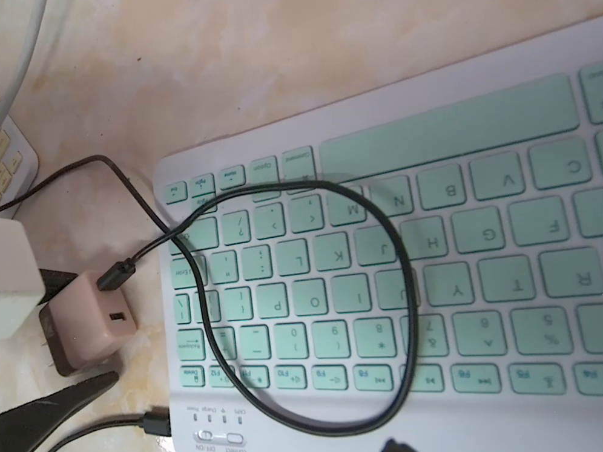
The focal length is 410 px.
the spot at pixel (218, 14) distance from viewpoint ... 9in
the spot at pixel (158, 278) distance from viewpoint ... 8in
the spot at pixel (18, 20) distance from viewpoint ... 11in
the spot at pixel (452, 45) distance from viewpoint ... 8in
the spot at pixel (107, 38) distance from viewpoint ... 10in
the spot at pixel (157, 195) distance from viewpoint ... 9in
